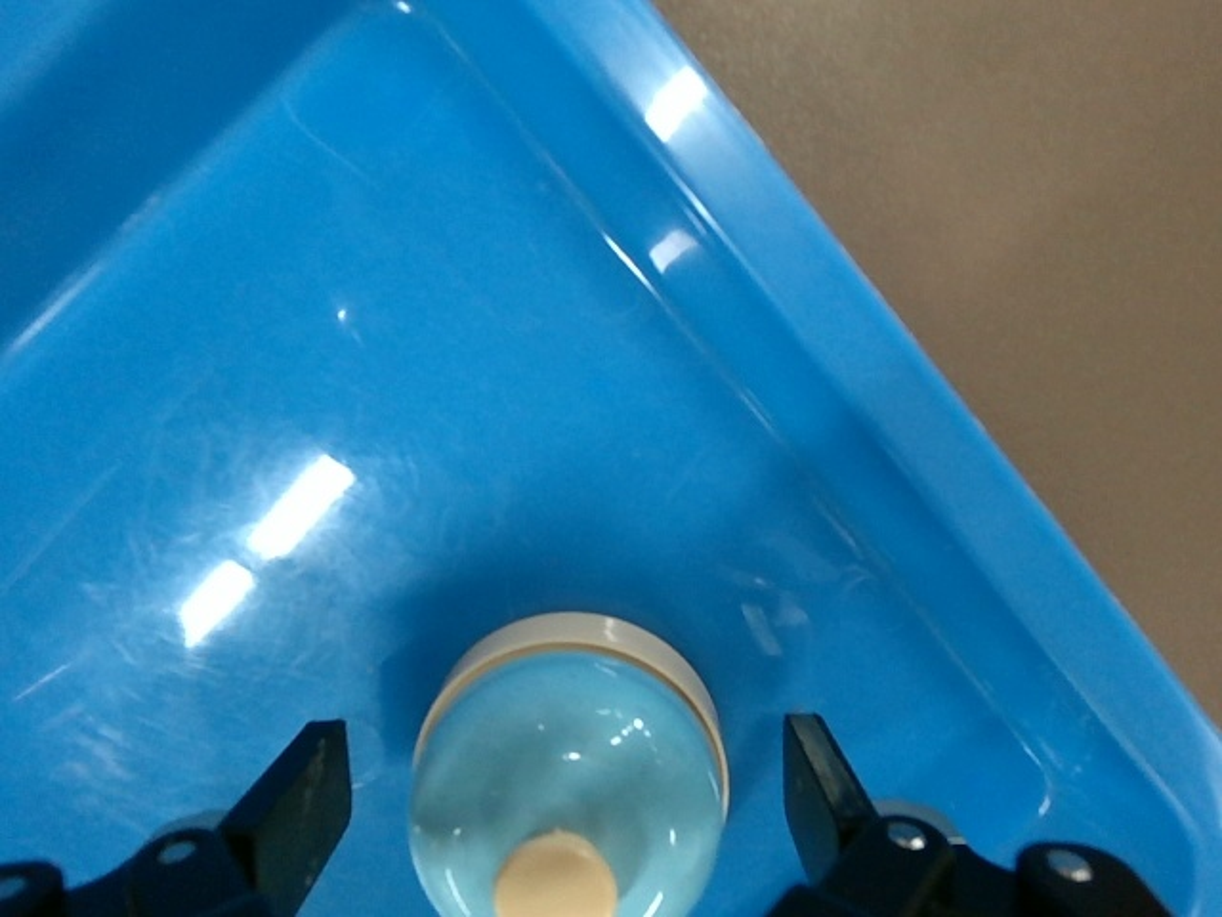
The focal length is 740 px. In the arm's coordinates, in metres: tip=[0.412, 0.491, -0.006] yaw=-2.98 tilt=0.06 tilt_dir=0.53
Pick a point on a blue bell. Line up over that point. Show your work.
Blue bell: pixel (568, 765)
Going straight down, the gripper lands at: (566, 730)
Error right in the picture: about 0.005 m
Error up in the picture: about 0.013 m, ignoring height (the point only appears below the landing spot because of the viewpoint)
Picture right, in the arm's axes = (cos(yaw), sin(yaw)) = (cos(-2.98), sin(-2.98)) = (-0.987, -0.161)
Picture up, in the arm's axes = (-sin(yaw), cos(yaw)) = (0.161, -0.987)
Move = error right * picture right + error up * picture up = 0.005 * (-0.987, -0.161) + 0.013 * (0.161, -0.987) = (-0.003, -0.014) m
Target = tip + move = (0.412, 0.491) + (-0.003, -0.014) = (0.409, 0.477) m
Length of the move = sqrt((-0.003)^2 + (-0.014)^2) = 0.014 m
Lined up before the move (within 0.02 m)? 0.014 < 0.02, so yes
